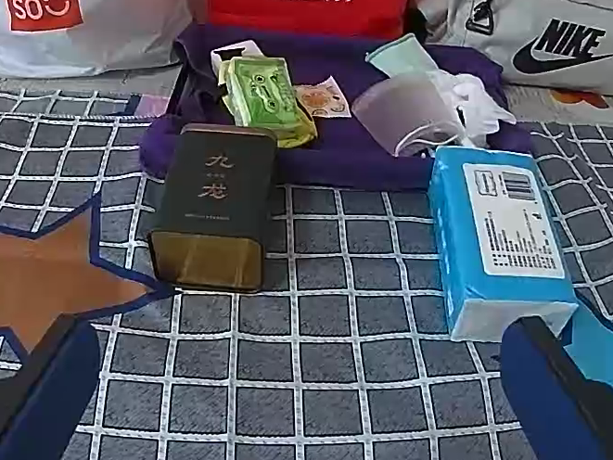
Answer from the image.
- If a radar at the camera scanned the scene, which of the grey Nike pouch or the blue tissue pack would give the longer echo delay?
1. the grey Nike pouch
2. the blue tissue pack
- 1.
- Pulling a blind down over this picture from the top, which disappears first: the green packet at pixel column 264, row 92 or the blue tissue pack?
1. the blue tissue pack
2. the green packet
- 2.
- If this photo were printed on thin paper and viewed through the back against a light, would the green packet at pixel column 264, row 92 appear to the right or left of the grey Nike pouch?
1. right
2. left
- 1.
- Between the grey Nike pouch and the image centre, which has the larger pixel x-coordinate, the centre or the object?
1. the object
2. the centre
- 1.
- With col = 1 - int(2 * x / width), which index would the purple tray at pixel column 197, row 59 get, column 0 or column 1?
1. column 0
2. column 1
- 2.
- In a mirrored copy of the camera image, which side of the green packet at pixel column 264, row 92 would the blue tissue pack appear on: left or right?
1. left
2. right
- 1.
